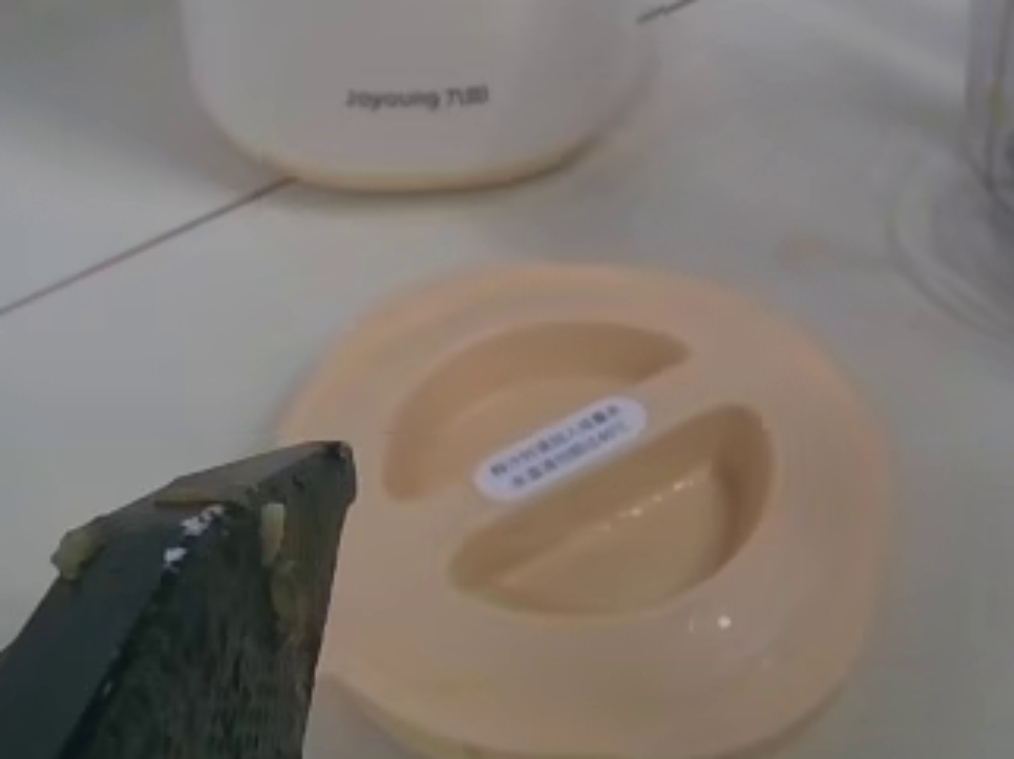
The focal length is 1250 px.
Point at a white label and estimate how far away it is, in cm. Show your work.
Position in the image: (612, 423)
Edge pixels: (479, 490), (645, 407)
Apparent size = √((645 − 479)² + (490 − 407)²) = 186 px
True size ≈ 4.0 cm
Distance = focal length × true size ÷ apparent size = 1250 × 4.0 ÷ 186 = 26.9 cm
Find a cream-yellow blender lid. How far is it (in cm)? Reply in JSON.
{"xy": [618, 527], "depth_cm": 26.9}
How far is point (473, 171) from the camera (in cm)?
35.7
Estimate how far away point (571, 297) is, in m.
0.294
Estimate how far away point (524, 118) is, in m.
0.356
